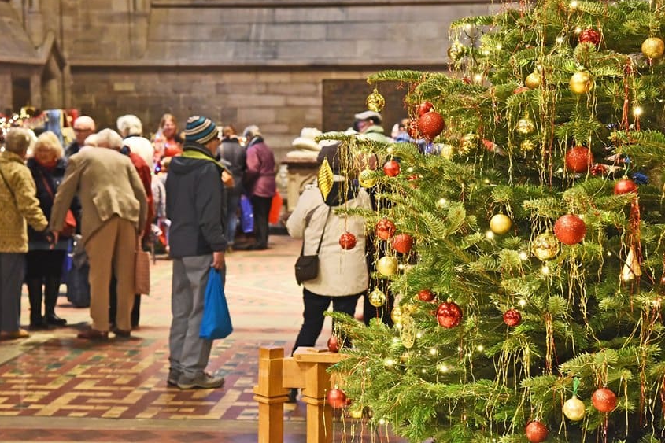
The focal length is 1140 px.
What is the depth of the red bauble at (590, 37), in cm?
311.1
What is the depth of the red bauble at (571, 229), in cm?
284.0
